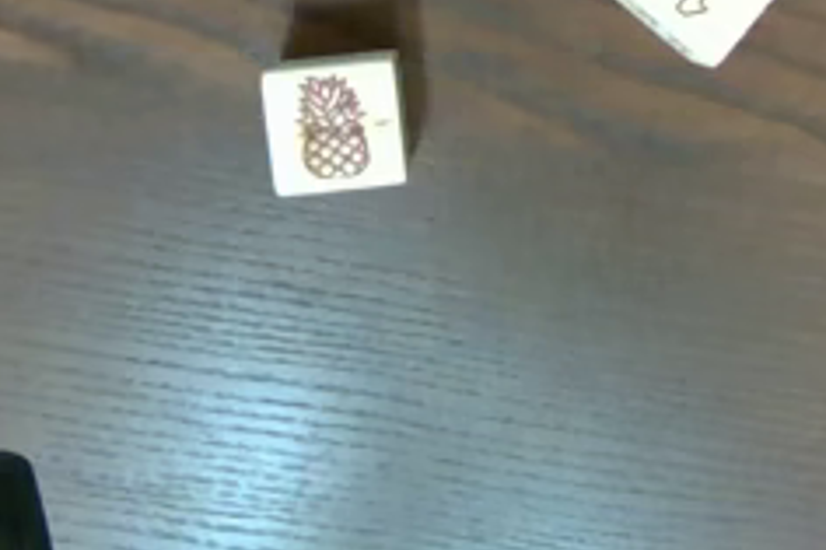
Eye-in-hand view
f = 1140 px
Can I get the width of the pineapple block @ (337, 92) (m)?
approximately 0.031 m
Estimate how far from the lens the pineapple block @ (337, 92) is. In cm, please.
approximately 26.1 cm
